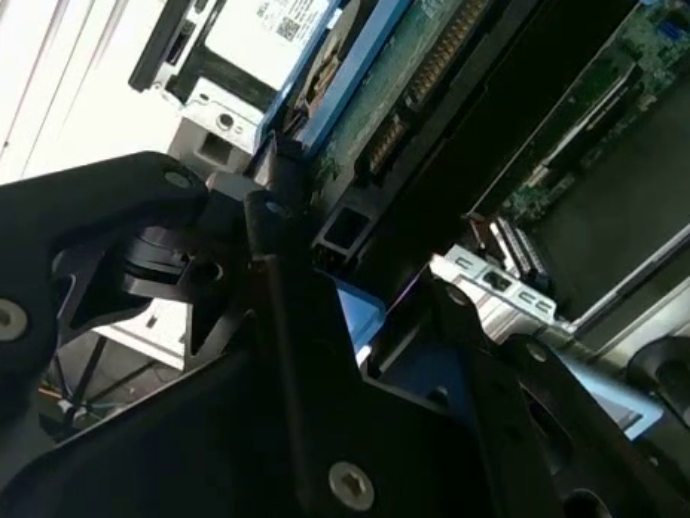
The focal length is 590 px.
Input: From the camera's point of view, is the spot at (510,319) or the spot at (439,124) farther away?
Output: The spot at (510,319)
Input: How far from the camera would you say the spot at (427,42) is (meters)?
Output: 0.110 m
Input: Depth-wise, the spot at (95,246) or the spot at (368,228): which comes first?
Output: The spot at (95,246)
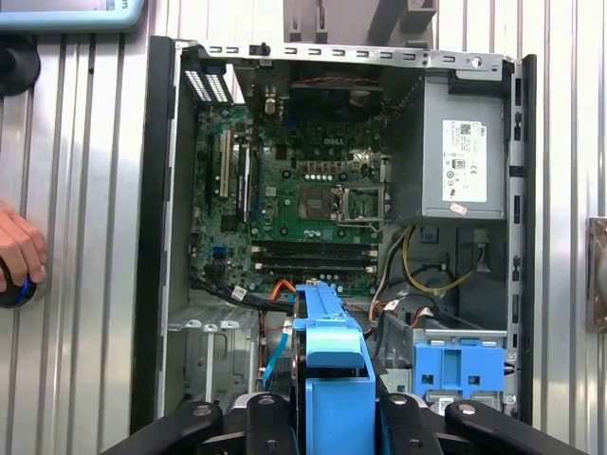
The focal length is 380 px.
Input: From the camera's point of view, is the spot at (480,298) or the spot at (508,234) farther away?
Output: The spot at (480,298)
Input: How far from the camera would you say the spot at (14,60) is (meters)?
Output: 0.499 m
Input: Depth-wise, the spot at (559,407) or the spot at (353,437): which comes first?
Output: The spot at (353,437)
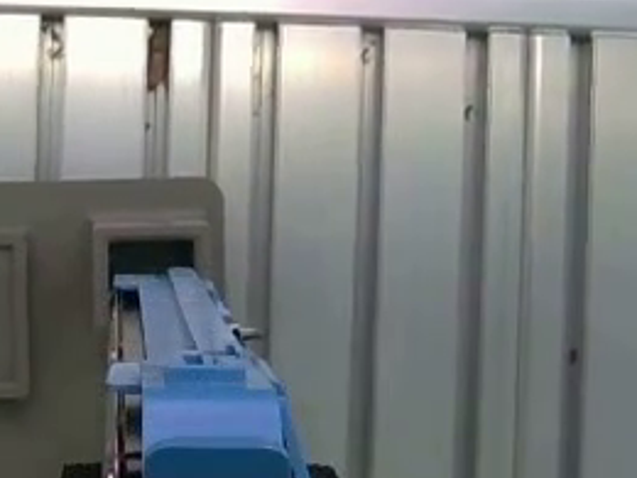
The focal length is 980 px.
Input: How far from the camera would you say the spot at (464,133) is (meters)?
Output: 0.383 m
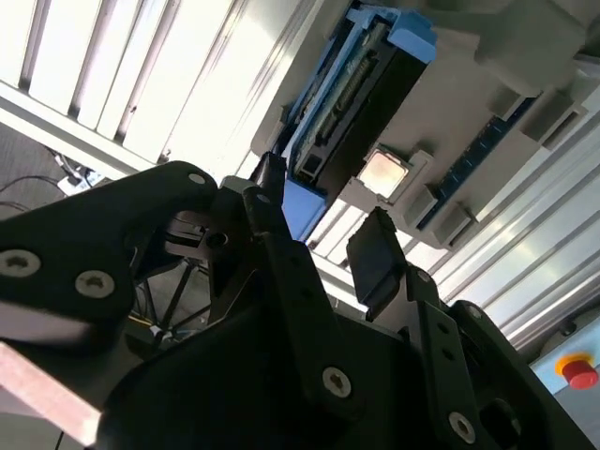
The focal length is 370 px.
Input: How far from the camera would you say the spot at (78,231) is (meters)?
Output: 0.072 m
